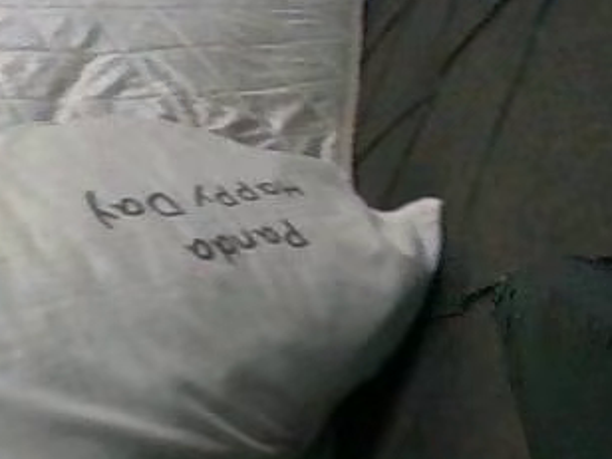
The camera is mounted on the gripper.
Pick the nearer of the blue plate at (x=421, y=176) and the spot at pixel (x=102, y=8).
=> There isn't a blue plate in this view.
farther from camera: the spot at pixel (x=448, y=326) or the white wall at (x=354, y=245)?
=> This image doesn't seem to have a white wall in it.
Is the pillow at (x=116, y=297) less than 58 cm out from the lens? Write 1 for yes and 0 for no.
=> 1
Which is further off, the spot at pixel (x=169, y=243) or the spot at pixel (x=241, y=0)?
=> The spot at pixel (x=241, y=0)
